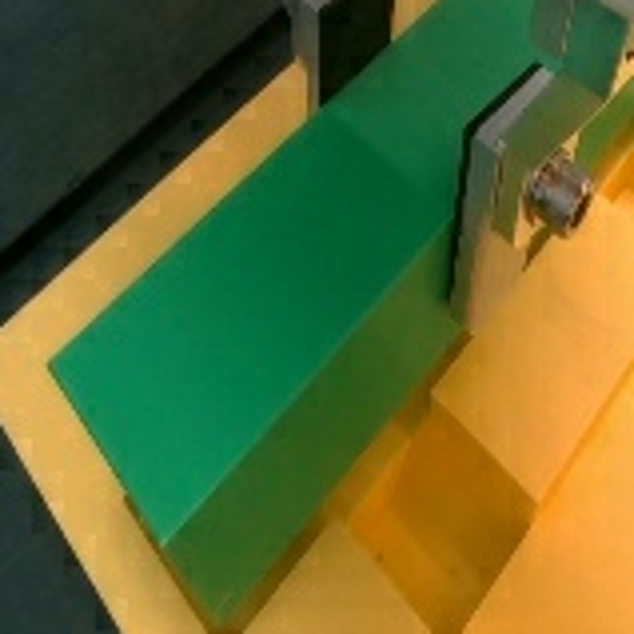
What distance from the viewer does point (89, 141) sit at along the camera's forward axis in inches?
10.75

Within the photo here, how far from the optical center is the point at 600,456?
0.149m

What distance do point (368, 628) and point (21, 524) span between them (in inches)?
5.34

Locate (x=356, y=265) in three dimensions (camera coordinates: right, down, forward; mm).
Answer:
(8, -7, 117)

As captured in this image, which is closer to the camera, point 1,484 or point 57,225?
point 1,484

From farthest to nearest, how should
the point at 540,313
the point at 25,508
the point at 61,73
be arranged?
the point at 61,73
the point at 25,508
the point at 540,313

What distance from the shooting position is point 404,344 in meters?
0.128

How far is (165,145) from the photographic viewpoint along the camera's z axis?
0.287 metres

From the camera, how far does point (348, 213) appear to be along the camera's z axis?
12.2 cm

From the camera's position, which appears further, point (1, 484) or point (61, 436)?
point (1, 484)

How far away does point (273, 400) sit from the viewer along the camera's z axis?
10.6 cm

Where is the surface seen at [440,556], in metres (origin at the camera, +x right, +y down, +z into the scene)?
(0.032, 0.047, 0.160)

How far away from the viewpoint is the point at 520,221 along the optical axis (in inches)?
4.22

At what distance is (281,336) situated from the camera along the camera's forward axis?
0.111 metres

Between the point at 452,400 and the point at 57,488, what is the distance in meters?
0.098

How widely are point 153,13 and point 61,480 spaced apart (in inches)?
7.07

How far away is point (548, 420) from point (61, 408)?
0.123 m

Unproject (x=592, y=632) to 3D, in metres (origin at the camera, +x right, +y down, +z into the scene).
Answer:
(0.061, 0.053, 0.132)

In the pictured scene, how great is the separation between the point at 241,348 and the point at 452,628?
8.3 cm

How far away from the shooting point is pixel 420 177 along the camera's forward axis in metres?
0.125

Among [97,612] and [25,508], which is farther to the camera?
[25,508]

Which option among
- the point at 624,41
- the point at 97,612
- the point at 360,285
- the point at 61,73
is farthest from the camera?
the point at 61,73

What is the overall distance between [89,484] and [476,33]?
4.83 inches
